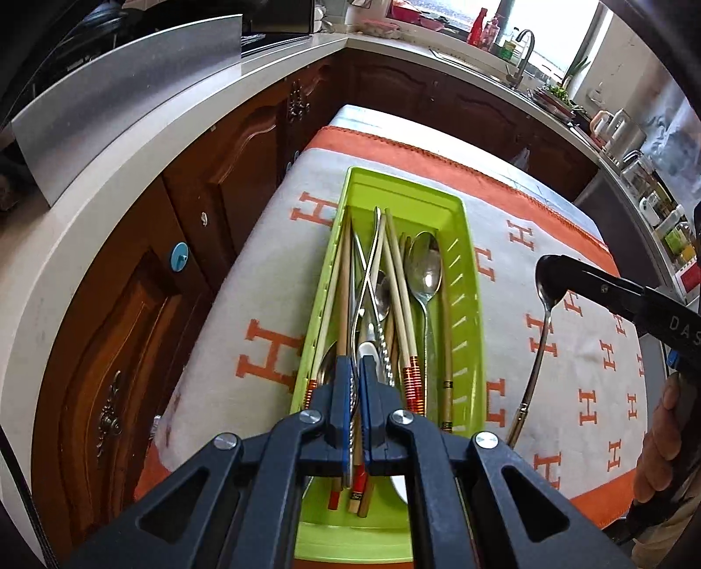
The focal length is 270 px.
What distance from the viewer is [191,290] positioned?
33.0 cm

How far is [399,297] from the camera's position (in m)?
0.209

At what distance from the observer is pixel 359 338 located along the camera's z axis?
0.617ft

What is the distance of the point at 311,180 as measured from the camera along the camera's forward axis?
0.281 meters

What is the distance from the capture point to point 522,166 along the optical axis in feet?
2.622

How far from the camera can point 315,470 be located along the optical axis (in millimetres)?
68

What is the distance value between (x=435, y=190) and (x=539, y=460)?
28.3 cm

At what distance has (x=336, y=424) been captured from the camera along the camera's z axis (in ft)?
0.258

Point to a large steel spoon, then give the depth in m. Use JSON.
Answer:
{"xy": [423, 267], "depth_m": 0.219}

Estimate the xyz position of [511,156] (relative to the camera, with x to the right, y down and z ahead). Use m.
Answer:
(0.630, -0.546, 0.804)

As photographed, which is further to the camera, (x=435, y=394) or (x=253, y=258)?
(x=253, y=258)

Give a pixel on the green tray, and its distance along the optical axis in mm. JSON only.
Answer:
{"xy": [465, 280], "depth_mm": 205}

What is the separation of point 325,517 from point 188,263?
0.322 metres

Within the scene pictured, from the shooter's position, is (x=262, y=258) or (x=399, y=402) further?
(x=262, y=258)

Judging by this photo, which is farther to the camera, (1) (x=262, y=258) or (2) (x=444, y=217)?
(2) (x=444, y=217)

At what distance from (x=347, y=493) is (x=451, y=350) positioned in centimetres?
13.1

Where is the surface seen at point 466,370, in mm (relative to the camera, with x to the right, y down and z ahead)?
(83, 52, 172)

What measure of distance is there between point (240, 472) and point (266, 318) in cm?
14.3

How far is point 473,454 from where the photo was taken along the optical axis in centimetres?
6.2
